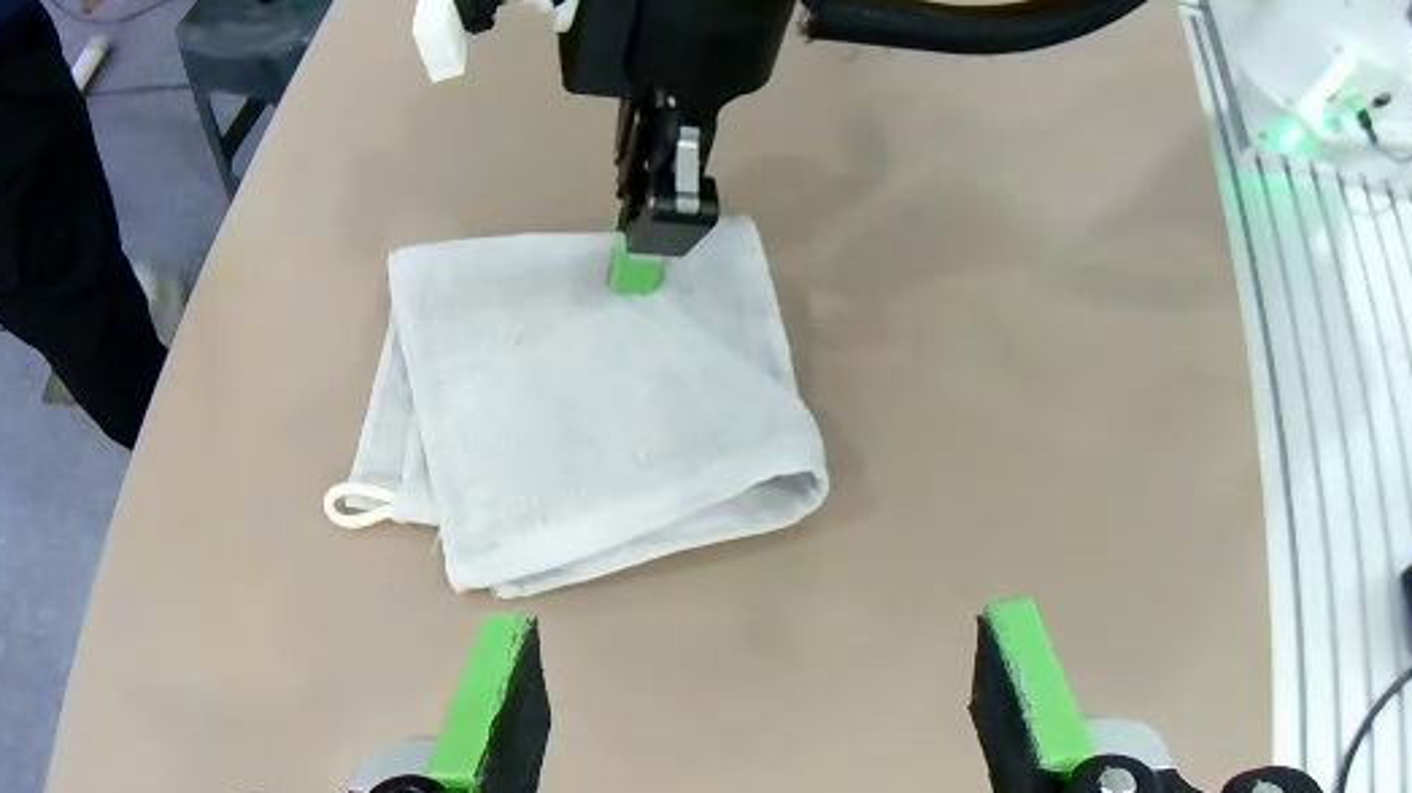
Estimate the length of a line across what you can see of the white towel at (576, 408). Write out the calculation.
Actual span: about 21.7 cm
Endpoints: (363, 432), (795, 384)
Span in the image = sqrt((795 - 363)^2 + (432 - 384)^2) = 435 px
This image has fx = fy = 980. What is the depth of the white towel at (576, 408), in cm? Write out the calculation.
Depth = focal length * actual span / span in the image = 980 * 21.7 / 435 = 48.9 cm
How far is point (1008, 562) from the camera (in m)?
0.451
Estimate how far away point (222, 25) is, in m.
1.221
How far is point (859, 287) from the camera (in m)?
0.516
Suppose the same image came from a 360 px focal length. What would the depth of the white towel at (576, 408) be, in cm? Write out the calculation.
Depth = focal length * actual span / span in the image = 360 * 21.7 / 435 = 18.0 cm
